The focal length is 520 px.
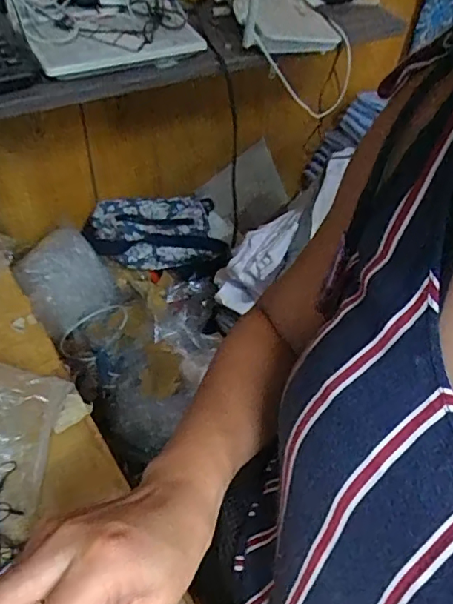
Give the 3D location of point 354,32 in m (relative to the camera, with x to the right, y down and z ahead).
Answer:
(0.226, -0.473, 0.935)

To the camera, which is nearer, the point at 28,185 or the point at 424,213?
the point at 424,213

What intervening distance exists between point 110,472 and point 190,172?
3.062 ft

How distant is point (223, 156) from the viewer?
1.26 meters

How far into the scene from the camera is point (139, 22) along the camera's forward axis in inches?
29.09

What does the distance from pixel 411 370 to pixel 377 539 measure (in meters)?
0.07

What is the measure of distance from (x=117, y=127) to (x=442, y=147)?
2.817 feet

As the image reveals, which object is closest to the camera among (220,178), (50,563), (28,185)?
(50,563)

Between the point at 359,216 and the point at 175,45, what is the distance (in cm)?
60.3

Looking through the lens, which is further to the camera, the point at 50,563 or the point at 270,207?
the point at 270,207

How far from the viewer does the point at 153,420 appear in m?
0.80

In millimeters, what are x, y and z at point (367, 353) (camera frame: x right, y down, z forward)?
(61, 23, 224)

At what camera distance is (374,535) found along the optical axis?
0.679 ft

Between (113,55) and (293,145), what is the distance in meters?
0.65

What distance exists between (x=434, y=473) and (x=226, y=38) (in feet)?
2.48

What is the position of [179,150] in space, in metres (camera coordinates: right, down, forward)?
(-0.102, -0.328, 1.160)

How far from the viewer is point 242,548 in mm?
355

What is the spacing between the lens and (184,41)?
2.501 ft

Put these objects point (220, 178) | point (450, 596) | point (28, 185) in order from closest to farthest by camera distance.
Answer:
1. point (450, 596)
2. point (28, 185)
3. point (220, 178)

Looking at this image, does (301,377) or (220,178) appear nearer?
(301,377)

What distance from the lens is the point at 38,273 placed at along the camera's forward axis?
0.83 m

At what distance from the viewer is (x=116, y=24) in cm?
73.1

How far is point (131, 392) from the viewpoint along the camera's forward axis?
0.82 m
